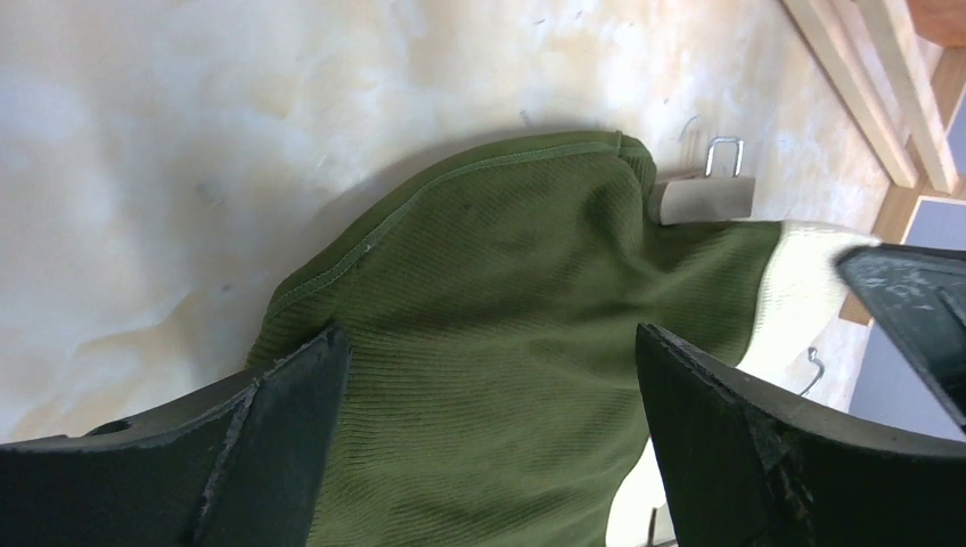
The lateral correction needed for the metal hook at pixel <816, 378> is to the right.
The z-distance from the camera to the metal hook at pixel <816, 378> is 0.464 meters.
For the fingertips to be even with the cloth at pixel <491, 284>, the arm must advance 0.029 meters.
